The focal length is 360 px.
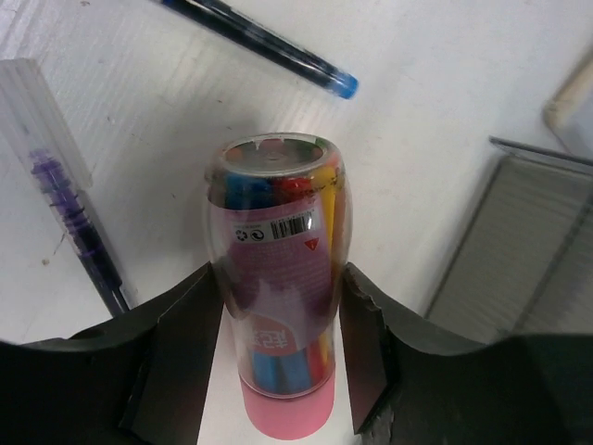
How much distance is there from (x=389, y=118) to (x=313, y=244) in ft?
0.30

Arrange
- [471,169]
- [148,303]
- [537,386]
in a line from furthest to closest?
[471,169] > [148,303] > [537,386]

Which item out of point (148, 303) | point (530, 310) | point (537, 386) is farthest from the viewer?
point (530, 310)

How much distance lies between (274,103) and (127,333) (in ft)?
0.34

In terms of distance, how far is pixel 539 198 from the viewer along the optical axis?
19.2 centimetres

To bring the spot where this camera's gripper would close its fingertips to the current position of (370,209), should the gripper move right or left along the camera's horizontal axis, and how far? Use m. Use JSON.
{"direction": "right", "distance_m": 0.045}

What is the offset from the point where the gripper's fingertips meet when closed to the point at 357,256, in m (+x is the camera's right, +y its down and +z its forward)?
(0.039, -0.001, 0.050)

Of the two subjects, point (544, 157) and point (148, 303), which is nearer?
point (148, 303)

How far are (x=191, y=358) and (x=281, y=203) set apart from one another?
0.05 m

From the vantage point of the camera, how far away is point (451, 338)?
0.236 ft

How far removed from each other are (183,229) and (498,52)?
0.582 ft

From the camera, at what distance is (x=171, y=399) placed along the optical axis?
0.272ft

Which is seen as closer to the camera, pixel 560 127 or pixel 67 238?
pixel 67 238

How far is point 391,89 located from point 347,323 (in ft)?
0.36

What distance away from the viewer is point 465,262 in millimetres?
220

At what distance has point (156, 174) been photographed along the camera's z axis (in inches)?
5.44

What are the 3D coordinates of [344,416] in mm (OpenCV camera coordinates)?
(34, 135, 258)

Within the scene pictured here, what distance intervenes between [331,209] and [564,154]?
0.612 feet

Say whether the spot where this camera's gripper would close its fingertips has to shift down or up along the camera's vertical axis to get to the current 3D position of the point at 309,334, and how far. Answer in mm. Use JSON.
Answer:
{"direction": "down", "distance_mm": 21}

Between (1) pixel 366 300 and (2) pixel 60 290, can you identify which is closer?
(1) pixel 366 300

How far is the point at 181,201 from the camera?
0.15 m

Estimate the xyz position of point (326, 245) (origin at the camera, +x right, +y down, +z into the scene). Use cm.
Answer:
(1.0, 0.6, 11.8)

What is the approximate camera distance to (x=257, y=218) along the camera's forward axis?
106mm

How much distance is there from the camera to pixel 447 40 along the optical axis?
16.7 centimetres

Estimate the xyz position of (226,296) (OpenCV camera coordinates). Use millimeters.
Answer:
(-25, 25, 131)

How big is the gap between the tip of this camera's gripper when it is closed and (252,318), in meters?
0.03

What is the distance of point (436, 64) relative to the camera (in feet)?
0.56
